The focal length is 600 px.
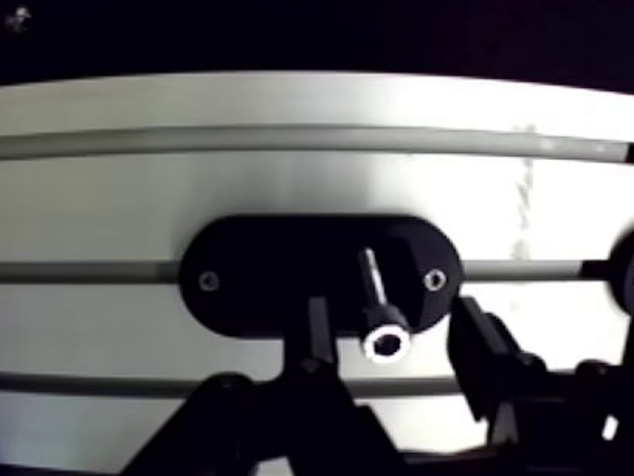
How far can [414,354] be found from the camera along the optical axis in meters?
0.235

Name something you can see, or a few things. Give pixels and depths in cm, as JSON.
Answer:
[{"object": "black oval holder", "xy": [261, 253], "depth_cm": 21.3}]

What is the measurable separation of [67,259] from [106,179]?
0.036 meters

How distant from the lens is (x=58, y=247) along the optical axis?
0.215 meters

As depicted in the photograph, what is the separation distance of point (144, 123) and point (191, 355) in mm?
92

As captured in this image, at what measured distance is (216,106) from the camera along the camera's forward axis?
0.207 metres

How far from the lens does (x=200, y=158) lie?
21.1cm

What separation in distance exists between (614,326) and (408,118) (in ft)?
0.431

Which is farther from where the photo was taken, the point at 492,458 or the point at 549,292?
the point at 549,292

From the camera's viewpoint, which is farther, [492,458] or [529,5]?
[529,5]

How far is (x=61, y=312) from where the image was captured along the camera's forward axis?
0.221 meters

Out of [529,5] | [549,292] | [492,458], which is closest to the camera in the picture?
[492,458]

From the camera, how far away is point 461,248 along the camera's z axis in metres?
0.226

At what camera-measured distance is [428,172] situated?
218mm

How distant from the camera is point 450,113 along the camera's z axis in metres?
0.213

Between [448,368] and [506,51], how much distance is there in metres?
0.128

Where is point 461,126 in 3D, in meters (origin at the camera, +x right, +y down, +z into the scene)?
(0.054, -0.042, 0.215)

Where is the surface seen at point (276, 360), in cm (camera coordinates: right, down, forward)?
(-1.6, 4.8, 23.1)
